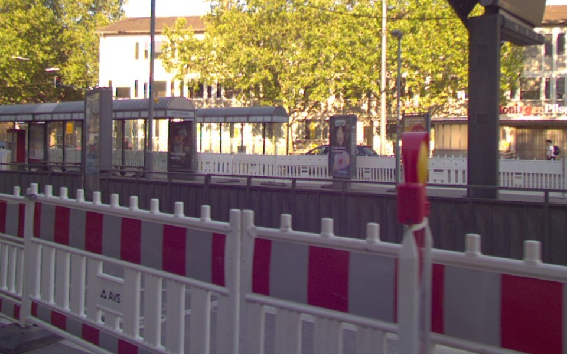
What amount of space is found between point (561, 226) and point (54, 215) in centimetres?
880

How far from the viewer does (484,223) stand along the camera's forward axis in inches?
244

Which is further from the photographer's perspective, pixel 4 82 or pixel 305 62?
pixel 4 82

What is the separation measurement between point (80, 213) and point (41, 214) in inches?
43.4

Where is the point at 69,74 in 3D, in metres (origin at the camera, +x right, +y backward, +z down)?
(-23.43, -62.44, -10.90)

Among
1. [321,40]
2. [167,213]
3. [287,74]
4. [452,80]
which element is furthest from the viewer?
[452,80]

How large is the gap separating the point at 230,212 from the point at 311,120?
4702 centimetres

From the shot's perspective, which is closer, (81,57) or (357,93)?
(357,93)

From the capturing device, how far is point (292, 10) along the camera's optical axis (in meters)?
40.5

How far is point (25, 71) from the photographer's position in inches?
2238

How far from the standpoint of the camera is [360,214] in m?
6.88

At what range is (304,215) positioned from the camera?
7219 millimetres

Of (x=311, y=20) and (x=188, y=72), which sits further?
(x=188, y=72)

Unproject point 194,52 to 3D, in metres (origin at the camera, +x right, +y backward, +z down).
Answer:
(-6.72, -43.26, -9.03)

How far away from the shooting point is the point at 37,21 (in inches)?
2310

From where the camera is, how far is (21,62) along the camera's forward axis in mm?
55030

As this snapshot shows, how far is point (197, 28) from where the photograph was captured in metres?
56.8

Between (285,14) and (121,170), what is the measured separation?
34.0m

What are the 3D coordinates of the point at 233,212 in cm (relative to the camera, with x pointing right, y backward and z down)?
(-67, -788, 45)

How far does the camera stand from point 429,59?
42978mm

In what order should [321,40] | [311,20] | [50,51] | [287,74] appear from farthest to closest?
[50,51]
[287,74]
[311,20]
[321,40]

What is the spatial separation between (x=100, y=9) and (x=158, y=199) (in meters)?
65.8

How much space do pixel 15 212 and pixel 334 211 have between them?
284 inches
